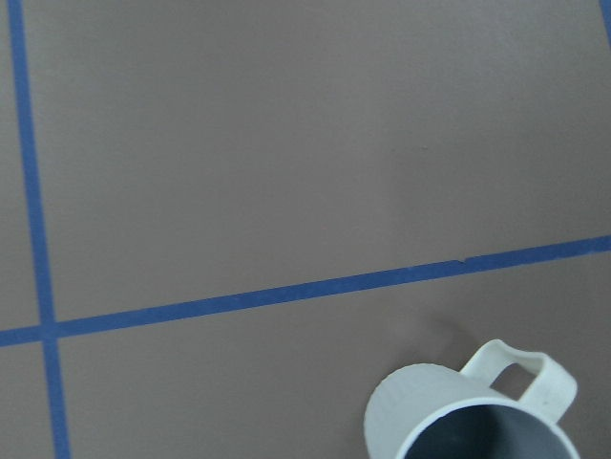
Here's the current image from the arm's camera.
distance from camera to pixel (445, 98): 29.7 centimeters
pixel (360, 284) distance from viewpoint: 28.6 centimeters
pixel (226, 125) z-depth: 29.7 centimeters
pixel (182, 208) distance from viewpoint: 29.2 centimeters
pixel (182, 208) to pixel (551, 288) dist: 24.4 centimeters
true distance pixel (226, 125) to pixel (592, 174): 24.4 centimeters
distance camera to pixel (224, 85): 29.9 centimeters
